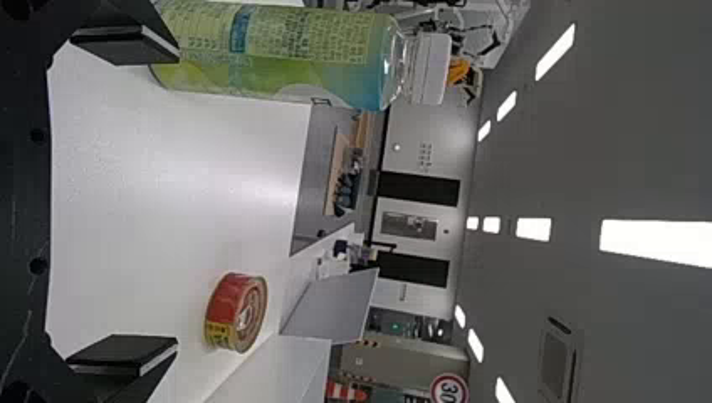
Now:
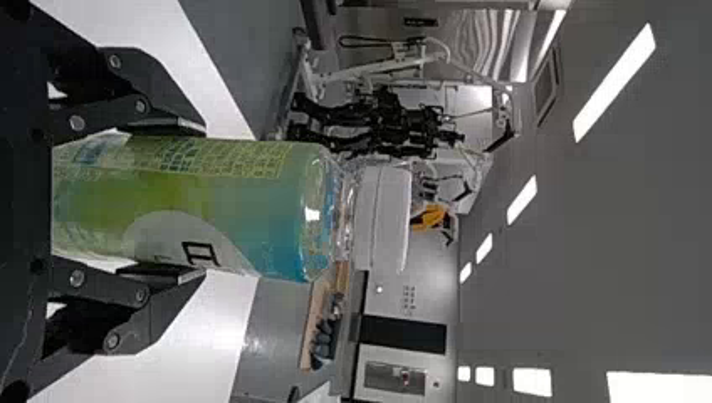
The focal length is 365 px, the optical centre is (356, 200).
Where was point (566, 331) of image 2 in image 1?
[574, 186]
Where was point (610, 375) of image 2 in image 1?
[605, 222]
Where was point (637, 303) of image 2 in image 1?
[648, 159]
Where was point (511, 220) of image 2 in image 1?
[539, 76]
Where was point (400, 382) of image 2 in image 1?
[413, 229]
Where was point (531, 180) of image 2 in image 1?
[569, 30]
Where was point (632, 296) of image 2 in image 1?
[645, 153]
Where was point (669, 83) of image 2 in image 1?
out of view
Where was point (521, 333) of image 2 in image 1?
[530, 188]
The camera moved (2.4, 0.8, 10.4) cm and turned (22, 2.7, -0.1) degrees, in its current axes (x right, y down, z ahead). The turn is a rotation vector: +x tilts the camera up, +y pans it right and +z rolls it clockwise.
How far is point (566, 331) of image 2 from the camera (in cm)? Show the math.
Same point in image 1: (574, 186)
Lens distortion: small
Corrected for the turn = (574, 186) rotated by (-22, -2.7, 0.1) degrees = (563, 330)
Parallax in x = 563 − 566 = -3 px, too small to triangulate
Depth by eye ≈ 377.6 cm
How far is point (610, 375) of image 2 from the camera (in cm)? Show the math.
Same point in image 1: (605, 222)
Lens distortion: small
Corrected for the turn = (605, 222) rotated by (-22, -2.7, 0.1) degrees = (604, 371)
Parallax in x = 604 − 610 = -6 px, too small to triangulate
Depth by eye ≈ 285.0 cm
